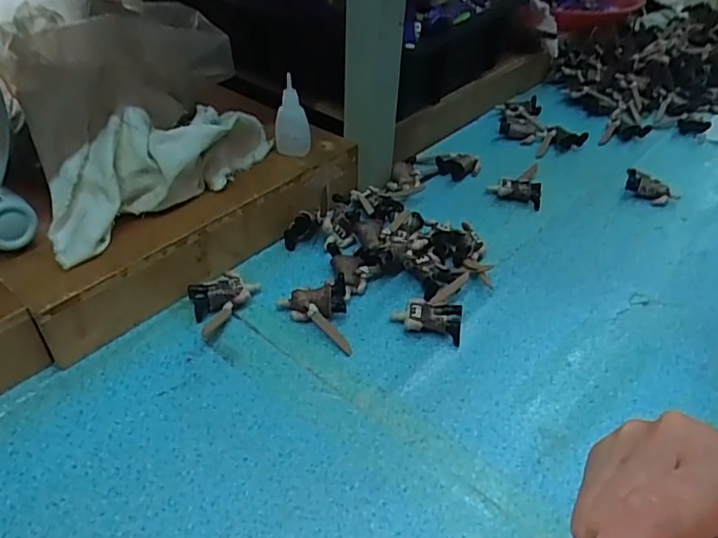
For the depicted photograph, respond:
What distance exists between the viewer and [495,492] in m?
0.384

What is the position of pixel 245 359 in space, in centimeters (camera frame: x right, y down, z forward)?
(-9.0, 7.2, 45.8)

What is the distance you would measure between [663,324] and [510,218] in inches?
7.43

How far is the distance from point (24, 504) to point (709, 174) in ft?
2.630

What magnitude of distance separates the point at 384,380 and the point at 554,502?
0.479 ft

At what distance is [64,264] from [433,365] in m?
0.298

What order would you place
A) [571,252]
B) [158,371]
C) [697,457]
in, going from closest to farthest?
[697,457]
[158,371]
[571,252]

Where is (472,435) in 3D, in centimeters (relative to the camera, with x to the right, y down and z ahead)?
(8.2, 12.0, 41.6)

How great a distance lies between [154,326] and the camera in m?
0.481

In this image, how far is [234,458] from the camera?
0.392 meters

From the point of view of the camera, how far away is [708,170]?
744mm

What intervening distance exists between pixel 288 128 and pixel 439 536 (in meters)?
0.395

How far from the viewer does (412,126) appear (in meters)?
0.713

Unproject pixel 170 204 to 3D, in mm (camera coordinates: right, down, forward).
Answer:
(-161, -55, 493)

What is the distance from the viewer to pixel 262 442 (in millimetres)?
402

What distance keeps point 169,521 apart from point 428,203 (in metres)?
0.399

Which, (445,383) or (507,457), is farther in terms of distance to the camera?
(445,383)

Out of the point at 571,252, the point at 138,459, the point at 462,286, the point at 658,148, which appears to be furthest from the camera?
the point at 658,148

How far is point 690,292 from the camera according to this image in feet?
1.806

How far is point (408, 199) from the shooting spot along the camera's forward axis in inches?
24.59

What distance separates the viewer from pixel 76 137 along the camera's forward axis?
471 millimetres

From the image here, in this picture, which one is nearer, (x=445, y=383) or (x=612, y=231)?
(x=445, y=383)

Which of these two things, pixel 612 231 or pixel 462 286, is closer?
pixel 462 286
